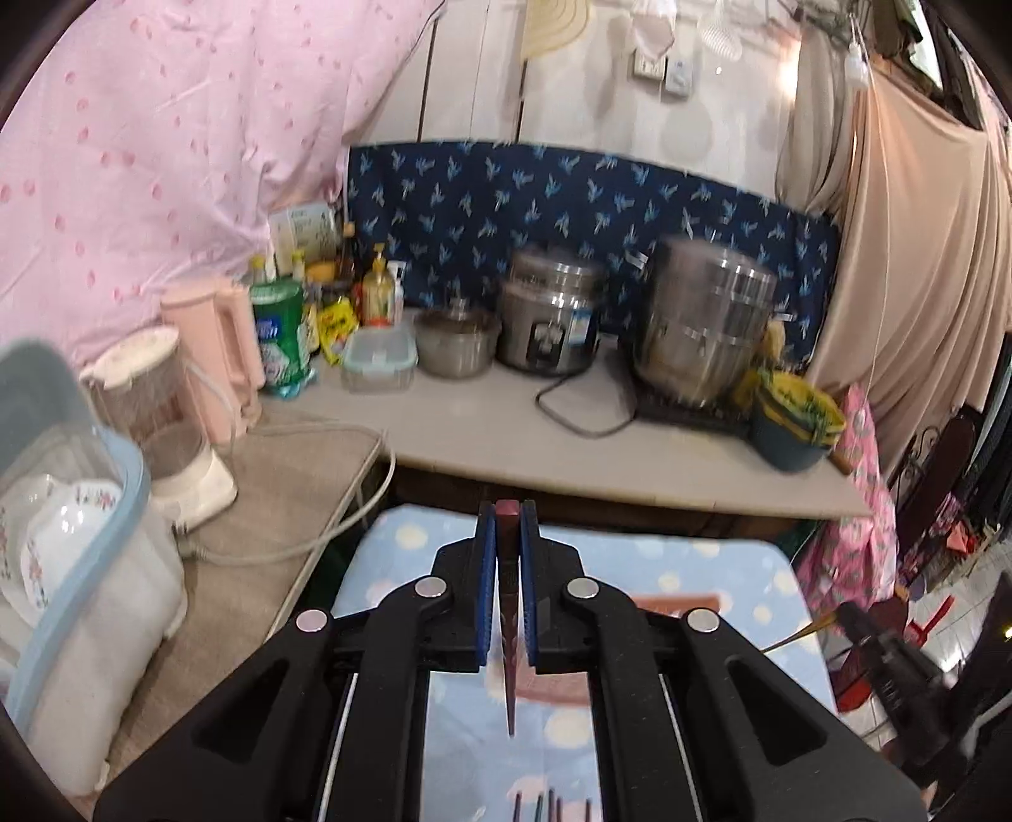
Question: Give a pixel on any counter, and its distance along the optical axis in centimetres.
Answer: (570, 443), 68.5 centimetres

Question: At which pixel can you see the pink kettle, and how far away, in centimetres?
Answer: (225, 355), 45.8 centimetres

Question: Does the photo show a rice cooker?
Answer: Yes

